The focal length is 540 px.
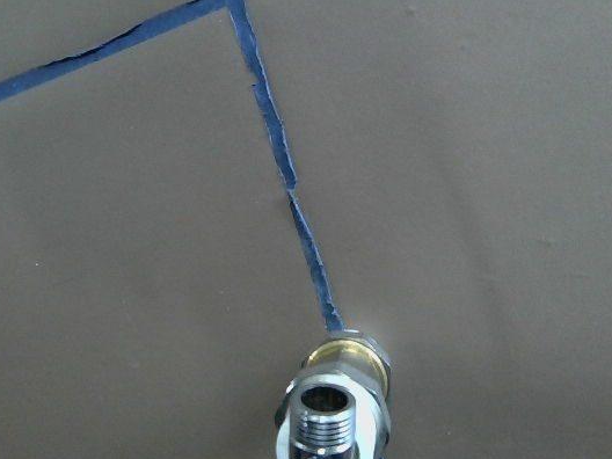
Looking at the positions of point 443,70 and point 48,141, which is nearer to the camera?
point 443,70

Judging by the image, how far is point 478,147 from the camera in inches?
10.12

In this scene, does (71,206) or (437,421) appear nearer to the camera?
(437,421)

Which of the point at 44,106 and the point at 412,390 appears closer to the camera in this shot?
the point at 412,390

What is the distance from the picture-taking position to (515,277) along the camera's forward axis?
259mm

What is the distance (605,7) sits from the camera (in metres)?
0.243

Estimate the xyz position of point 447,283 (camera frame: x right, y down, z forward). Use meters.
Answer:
(0.069, 0.026, 0.264)

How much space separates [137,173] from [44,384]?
136 mm

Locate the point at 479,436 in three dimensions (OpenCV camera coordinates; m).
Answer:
(0.085, 0.101, 0.267)

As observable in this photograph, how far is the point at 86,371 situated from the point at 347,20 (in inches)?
9.34

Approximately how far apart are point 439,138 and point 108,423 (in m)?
0.238

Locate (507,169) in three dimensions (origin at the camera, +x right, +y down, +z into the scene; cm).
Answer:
(9.5, -2.8, 25.6)

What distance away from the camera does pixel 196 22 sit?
275mm

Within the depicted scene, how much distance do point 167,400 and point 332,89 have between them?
189mm

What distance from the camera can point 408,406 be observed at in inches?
10.71

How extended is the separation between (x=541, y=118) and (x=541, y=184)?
31 mm

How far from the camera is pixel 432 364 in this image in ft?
0.881

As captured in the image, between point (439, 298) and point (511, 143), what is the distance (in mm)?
81

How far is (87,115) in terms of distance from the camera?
29.0cm

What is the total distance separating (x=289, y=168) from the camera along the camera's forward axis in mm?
273

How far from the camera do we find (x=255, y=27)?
0.270 metres
